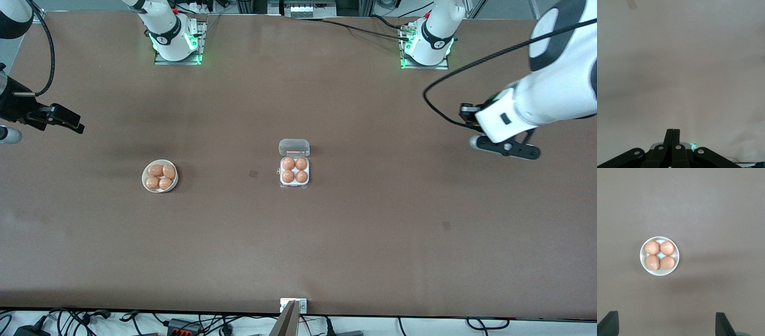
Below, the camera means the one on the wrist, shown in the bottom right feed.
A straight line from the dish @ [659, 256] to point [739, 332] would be 383 mm long.
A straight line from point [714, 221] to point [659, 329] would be 417 mm long.
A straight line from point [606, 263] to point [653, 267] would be 175 mm long.
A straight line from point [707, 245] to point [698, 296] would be 177 mm long.
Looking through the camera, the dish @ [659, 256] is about 524 mm away.
